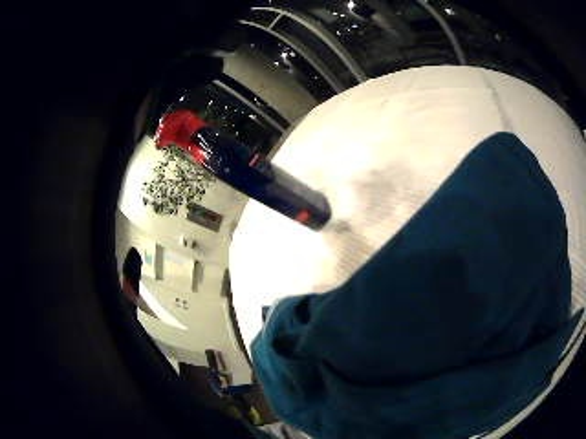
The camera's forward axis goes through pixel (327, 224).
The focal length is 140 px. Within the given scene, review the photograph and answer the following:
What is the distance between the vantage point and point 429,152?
116 millimetres

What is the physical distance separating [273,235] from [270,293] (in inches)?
4.65

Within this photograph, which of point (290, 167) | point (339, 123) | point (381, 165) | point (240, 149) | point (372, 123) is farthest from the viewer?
point (290, 167)

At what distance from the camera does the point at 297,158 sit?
37.1cm

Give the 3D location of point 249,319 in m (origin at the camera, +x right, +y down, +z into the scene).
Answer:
(-0.167, 0.204, 0.232)

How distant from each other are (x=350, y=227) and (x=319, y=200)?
2.17 inches

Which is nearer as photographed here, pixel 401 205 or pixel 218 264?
pixel 401 205

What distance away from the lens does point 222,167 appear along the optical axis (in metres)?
0.101

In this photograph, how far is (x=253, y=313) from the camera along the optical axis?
0.751ft

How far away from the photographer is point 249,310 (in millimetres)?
244

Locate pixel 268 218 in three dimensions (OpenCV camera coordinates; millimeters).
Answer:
(-151, -15, 336)

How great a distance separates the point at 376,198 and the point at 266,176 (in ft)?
0.375

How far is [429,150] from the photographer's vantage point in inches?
4.58

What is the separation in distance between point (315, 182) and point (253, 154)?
0.136m

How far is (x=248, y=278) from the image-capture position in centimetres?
30.1

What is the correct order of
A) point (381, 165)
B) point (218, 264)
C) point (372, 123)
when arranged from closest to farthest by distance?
1. point (381, 165)
2. point (372, 123)
3. point (218, 264)

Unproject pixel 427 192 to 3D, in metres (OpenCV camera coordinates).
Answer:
(0.090, -0.029, 0.106)

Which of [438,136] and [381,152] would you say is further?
[381,152]

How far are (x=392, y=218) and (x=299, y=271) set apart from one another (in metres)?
0.136

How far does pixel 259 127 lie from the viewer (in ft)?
7.199

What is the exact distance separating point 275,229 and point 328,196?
0.145 m

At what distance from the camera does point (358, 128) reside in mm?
225

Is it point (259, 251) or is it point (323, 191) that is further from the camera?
point (259, 251)
